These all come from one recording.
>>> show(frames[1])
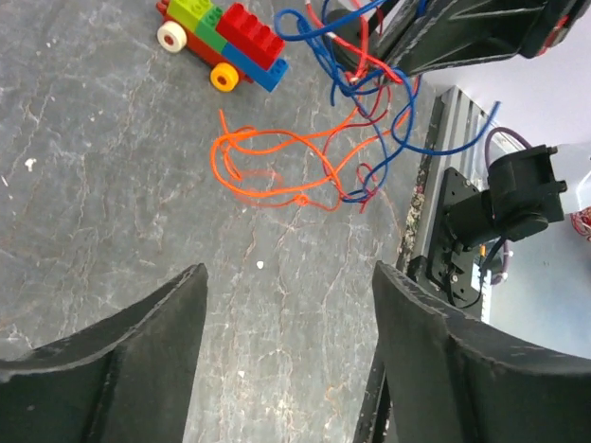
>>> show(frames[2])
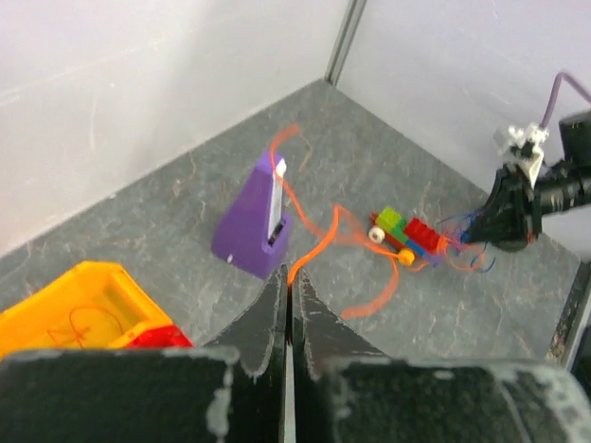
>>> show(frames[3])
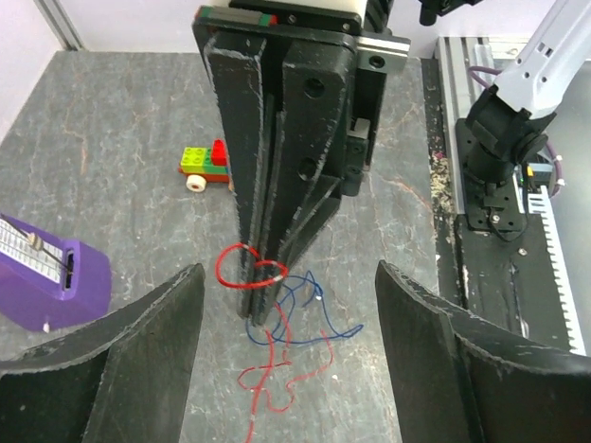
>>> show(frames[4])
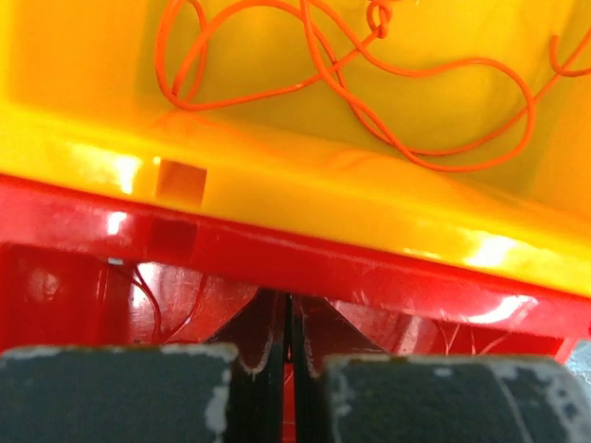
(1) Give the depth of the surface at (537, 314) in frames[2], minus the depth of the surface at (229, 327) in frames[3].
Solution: 219 millimeters
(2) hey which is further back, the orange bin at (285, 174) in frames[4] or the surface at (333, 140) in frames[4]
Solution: The surface at (333, 140) in frames[4]
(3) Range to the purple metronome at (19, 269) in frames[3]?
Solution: 418 millimeters
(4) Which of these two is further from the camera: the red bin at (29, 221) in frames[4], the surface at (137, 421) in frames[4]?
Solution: The red bin at (29, 221) in frames[4]
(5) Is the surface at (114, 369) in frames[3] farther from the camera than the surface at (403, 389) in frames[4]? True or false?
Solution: True
